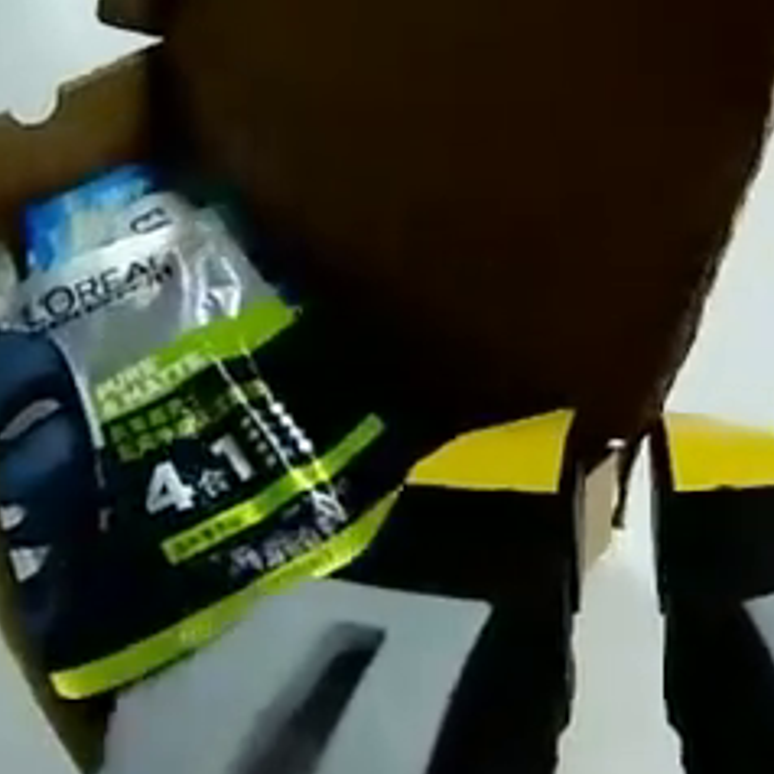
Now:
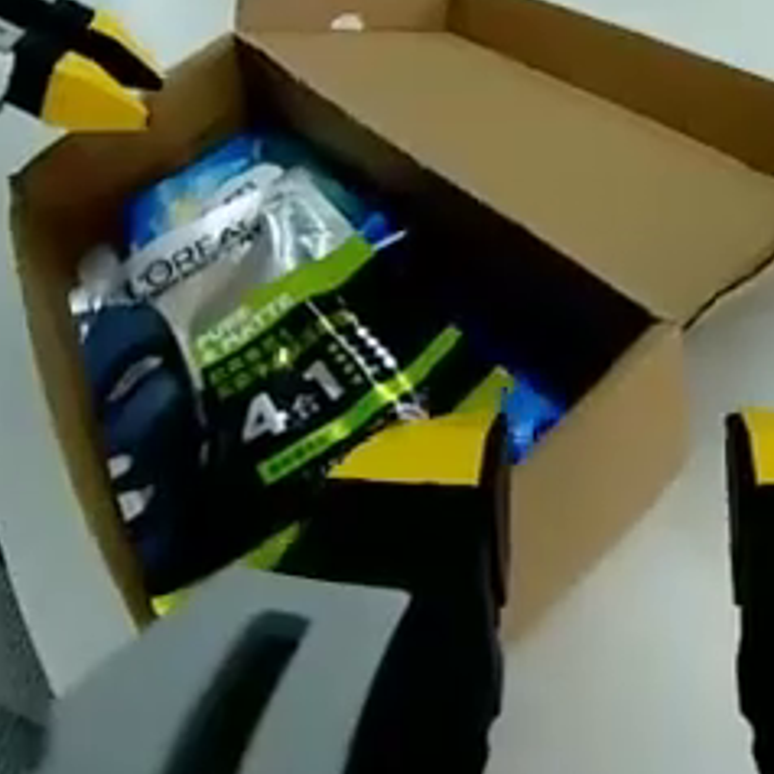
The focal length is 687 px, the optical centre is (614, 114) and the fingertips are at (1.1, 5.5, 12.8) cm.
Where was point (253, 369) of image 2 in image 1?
[157, 432]
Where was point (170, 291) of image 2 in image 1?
[71, 324]
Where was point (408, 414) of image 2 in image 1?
[324, 506]
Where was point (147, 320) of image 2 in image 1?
[45, 354]
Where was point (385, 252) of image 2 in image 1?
[302, 319]
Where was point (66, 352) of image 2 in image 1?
out of view
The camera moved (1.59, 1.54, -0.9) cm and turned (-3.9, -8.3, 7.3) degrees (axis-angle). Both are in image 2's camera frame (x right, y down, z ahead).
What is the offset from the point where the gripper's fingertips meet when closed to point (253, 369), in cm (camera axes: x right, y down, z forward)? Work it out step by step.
Match in image 1: (157, 432)
Lens distortion: too large to triangulate
Depth ≈ 17.7 cm
Right of the camera ≈ -10.9 cm
Down from the camera ≈ 7.7 cm
From the fingertips = (right, down, depth) - fingertips = (-10.9, 7.7, 17.7) - (1.1, 5.5, 12.8) = (-12.0, 2.2, 4.9) cm
If I closed now, would that point be between the fingertips? no
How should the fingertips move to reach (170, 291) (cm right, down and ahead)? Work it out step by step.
Match in image 1: (71, 324)
Lens distortion: too large to triangulate
Depth ≈ 20.9 cm
Right of the camera ≈ -16.4 cm
Down from the camera ≈ 6.5 cm
From the fingertips = (right, down, depth) - fingertips = (-16.4, 6.5, 20.9) - (1.1, 5.5, 12.8) = (-17.5, 1.0, 8.1) cm
If I closed now, would that point be between the fingertips? no
